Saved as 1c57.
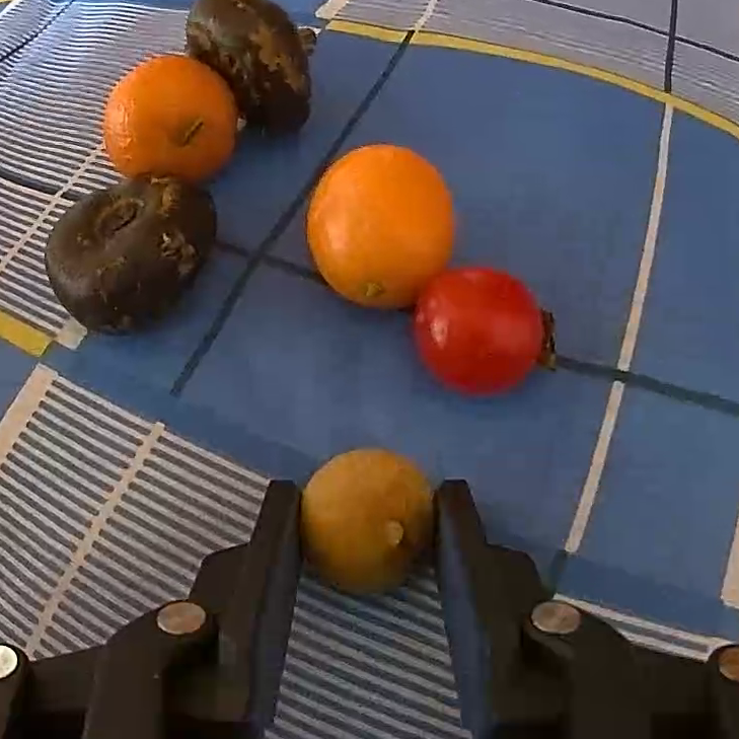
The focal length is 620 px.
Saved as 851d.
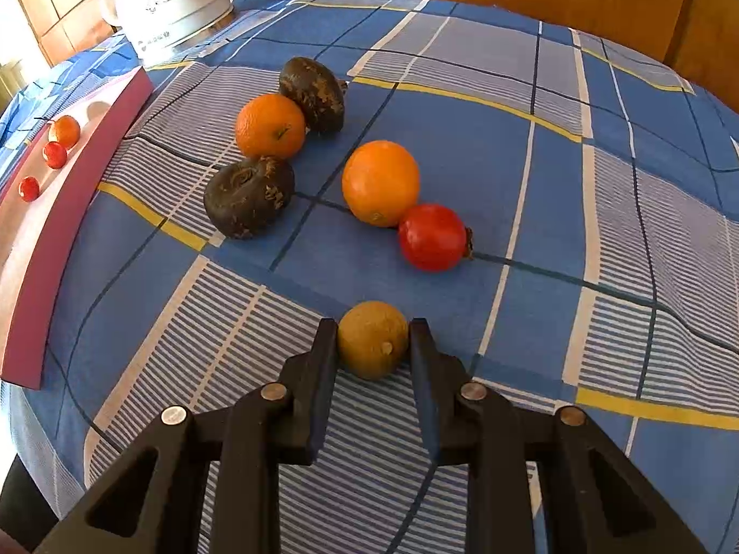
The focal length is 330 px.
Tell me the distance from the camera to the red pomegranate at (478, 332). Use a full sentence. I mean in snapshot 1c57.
The red pomegranate at (478, 332) lies at roughly 12.3 centimetres from the camera.
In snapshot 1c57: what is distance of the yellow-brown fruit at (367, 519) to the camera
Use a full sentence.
Measured from the camera, the yellow-brown fruit at (367, 519) is 10.6 centimetres away.
